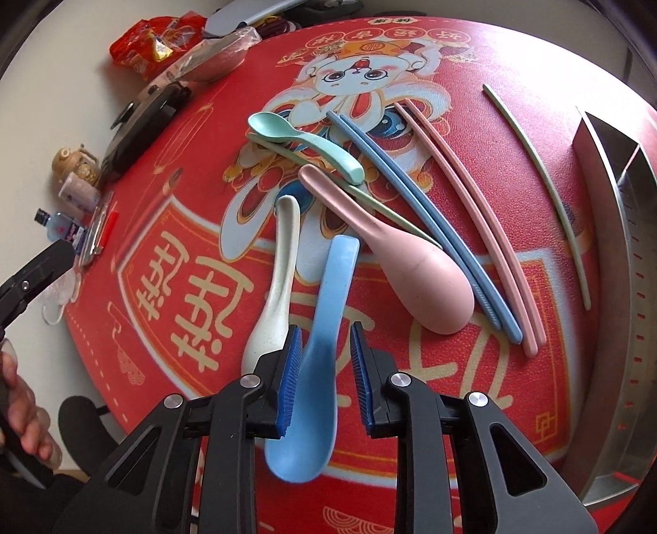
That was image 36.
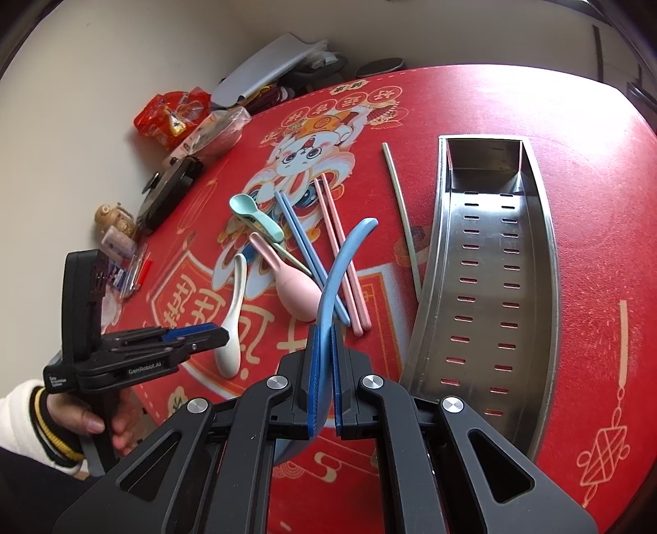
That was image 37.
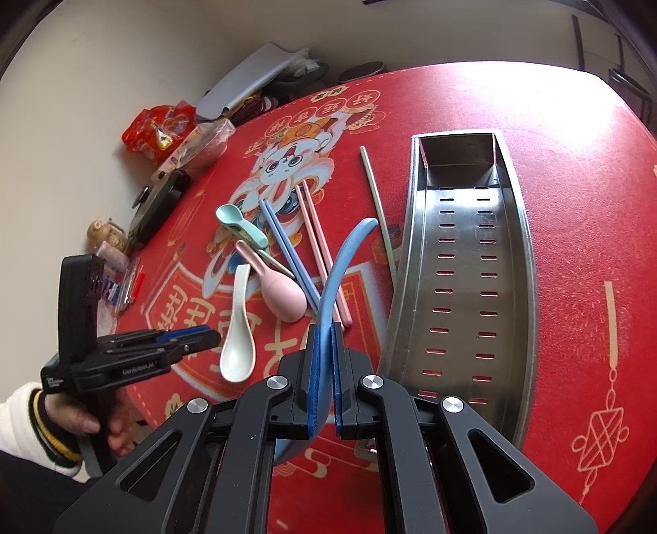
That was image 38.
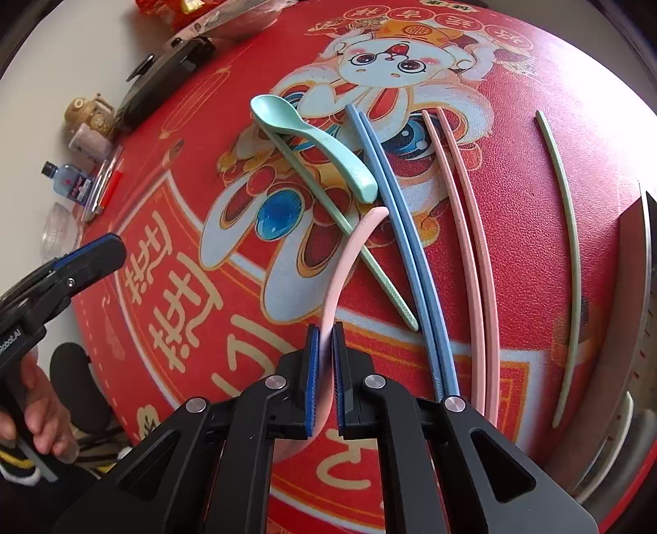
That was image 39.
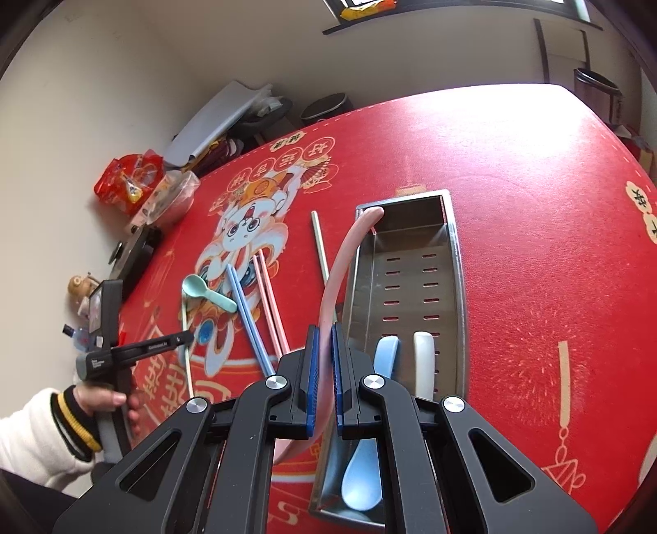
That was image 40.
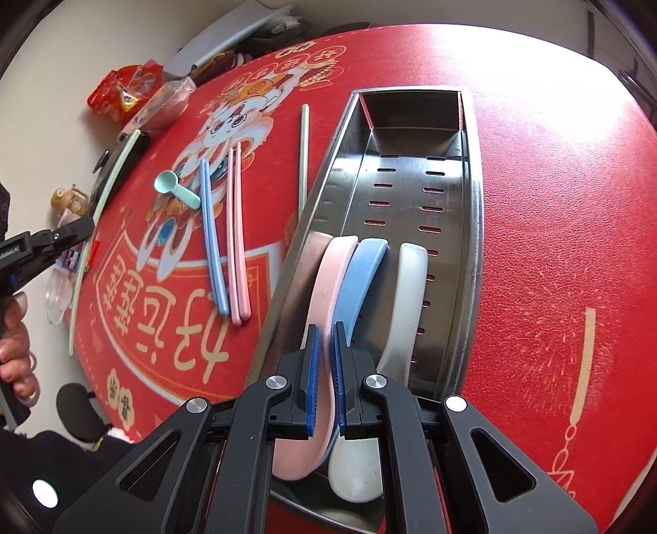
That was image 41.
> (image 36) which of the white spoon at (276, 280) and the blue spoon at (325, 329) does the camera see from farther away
white spoon
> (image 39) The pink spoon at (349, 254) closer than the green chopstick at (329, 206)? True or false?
true
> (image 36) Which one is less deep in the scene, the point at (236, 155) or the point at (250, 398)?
point at (250, 398)
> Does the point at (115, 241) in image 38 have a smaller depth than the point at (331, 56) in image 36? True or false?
false
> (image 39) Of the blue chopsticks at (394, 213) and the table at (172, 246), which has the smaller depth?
blue chopsticks
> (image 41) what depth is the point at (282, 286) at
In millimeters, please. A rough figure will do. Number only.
127
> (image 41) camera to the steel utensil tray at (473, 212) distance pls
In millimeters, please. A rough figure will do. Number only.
102
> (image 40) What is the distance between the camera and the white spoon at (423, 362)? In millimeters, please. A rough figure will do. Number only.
170
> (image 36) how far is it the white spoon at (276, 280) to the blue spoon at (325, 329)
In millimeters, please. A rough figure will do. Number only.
48
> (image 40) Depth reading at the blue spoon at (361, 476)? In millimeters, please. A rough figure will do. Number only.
136
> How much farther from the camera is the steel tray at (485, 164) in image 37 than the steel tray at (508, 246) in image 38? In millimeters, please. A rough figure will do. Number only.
40
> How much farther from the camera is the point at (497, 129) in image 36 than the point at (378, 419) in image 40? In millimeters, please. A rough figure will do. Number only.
81
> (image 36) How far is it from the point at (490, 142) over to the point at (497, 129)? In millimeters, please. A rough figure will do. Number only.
22
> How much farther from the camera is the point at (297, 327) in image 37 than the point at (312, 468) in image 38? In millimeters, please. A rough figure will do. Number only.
73
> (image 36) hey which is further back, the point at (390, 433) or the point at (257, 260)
point at (257, 260)
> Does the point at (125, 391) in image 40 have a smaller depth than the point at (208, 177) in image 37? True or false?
true
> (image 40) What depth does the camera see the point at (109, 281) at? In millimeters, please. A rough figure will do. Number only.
215
